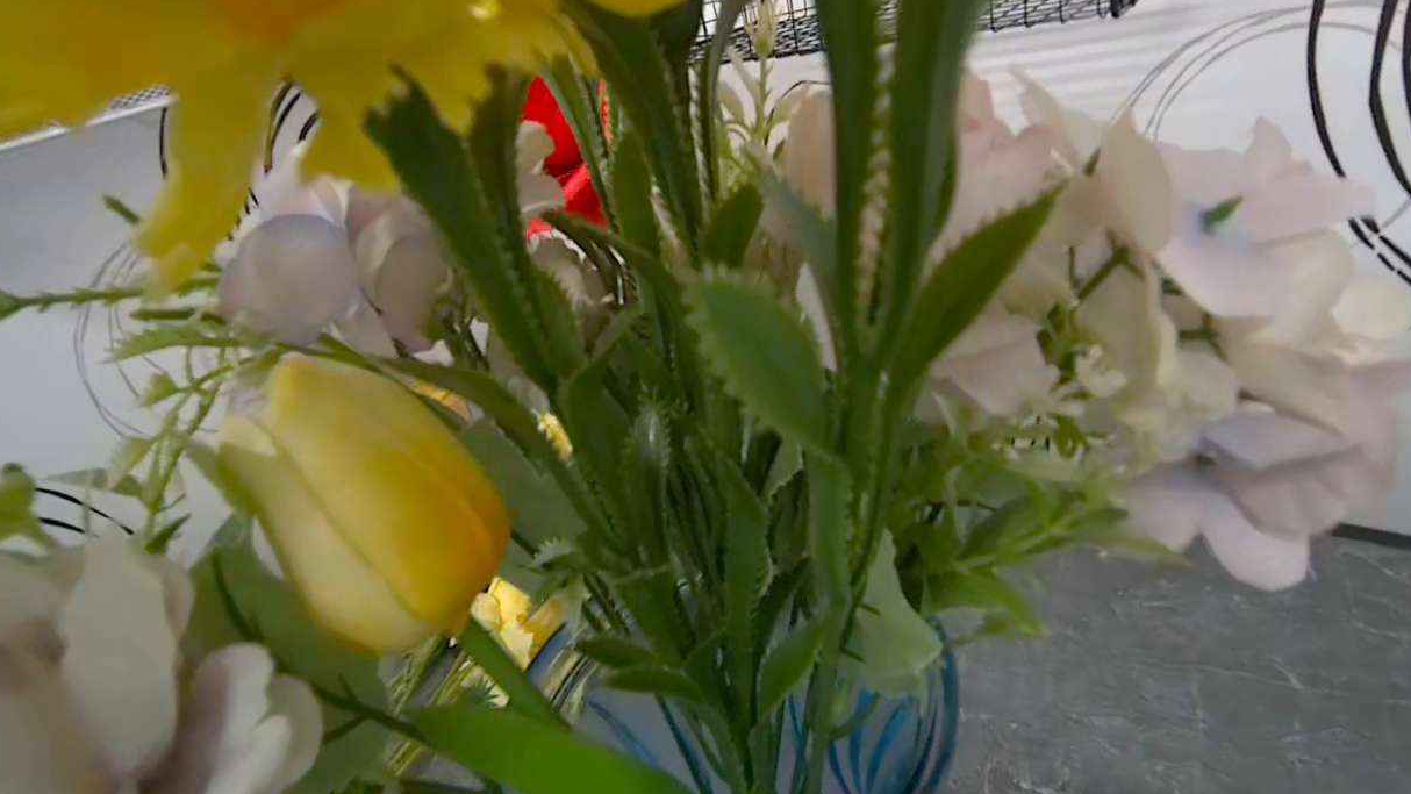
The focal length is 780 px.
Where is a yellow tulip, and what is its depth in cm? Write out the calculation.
Location: (377, 505)
Endpoints: (272, 376), (461, 628)
Span in the image = sqrt((461 - 272)^2 + (628 - 376)^2) = 315 px
True span ≈ 4.5 cm
Distance from the camera = focal length * true span / span in the image = 780 * 4.5 / 315 = 11.1 cm
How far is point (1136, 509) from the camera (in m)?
0.137
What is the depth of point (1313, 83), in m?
0.408
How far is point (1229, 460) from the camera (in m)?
0.129
